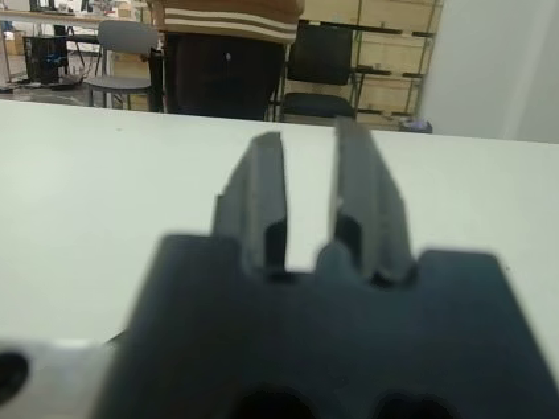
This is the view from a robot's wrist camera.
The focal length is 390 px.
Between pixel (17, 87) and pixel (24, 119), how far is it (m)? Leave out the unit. 2.975
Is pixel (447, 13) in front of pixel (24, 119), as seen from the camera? Nope.
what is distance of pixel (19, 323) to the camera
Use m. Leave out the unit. 0.226
